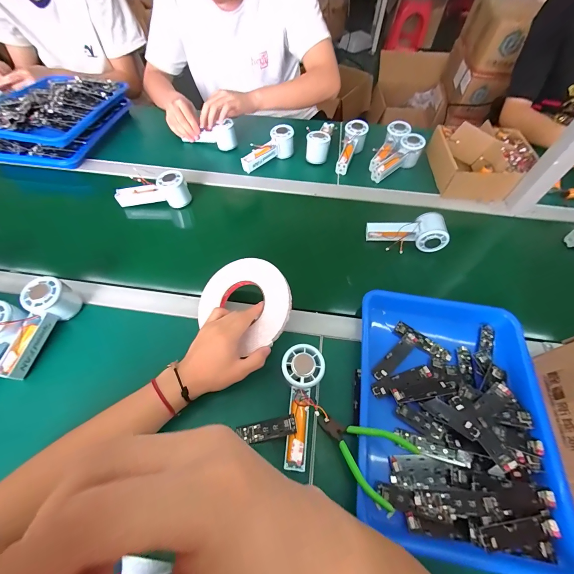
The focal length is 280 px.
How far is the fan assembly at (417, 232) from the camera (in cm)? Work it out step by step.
Endpoints: (366, 241), (446, 227)
True span: about 16.2 cm
Span in the image = sqrt((446 - 366)^2 + (241 - 227)^2) = 81 px
Distance from the camera = focal length * true span / span in the image = 280 * 16.2 / 81 = 56.0 cm
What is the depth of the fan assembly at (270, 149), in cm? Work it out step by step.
Endpoints: (240, 159), (293, 138)
True span: about 14.3 cm
Span in the image = sqrt((293 - 240)^2 + (159 - 138)^2) = 57 px
Distance from the camera = focal length * true span / span in the image = 280 * 14.3 / 57 = 70.2 cm
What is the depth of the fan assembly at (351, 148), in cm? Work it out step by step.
Endpoints: (357, 119), (344, 175)
True span: about 14.7 cm
Span in the image = sqrt((357 - 344)^2 + (175 - 119)^2) = 57 px
Distance from the camera = focal length * true span / span in the image = 280 * 14.7 / 57 = 72.2 cm
